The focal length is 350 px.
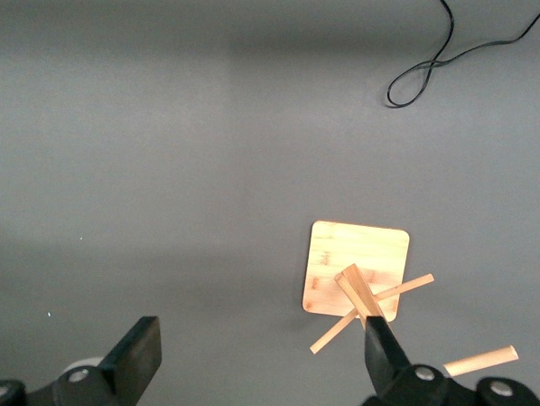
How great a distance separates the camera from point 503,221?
1.837 feet

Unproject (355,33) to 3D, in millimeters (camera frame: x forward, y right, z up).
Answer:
(539, 133, 264)

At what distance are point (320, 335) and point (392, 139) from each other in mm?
354

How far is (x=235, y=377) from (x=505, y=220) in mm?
539

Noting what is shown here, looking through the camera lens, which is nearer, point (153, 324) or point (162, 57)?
point (153, 324)

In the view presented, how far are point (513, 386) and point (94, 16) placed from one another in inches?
26.87

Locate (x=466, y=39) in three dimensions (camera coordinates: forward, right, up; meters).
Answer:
(0.527, 0.303, 0.252)

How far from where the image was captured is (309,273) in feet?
1.926

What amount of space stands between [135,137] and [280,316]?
39.2cm

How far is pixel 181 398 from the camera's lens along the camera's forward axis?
25.40 inches

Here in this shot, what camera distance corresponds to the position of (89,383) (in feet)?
0.335

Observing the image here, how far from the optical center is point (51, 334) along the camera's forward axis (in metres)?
0.647

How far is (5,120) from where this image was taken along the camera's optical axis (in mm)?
599

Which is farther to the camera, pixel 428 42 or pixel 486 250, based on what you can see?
pixel 486 250

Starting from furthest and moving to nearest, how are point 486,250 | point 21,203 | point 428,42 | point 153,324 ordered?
point 21,203
point 486,250
point 428,42
point 153,324

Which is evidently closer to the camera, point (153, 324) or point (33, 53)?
point (153, 324)

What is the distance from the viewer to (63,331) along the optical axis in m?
0.644

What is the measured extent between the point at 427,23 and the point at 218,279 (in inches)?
20.96

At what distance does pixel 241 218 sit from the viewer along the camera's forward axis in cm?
59.1

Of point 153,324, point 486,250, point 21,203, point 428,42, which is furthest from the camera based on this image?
point 21,203

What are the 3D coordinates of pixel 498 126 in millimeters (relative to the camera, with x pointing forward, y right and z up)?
(541, 363, 122)

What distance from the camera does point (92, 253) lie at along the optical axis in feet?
2.033

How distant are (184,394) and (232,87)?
1.820 ft
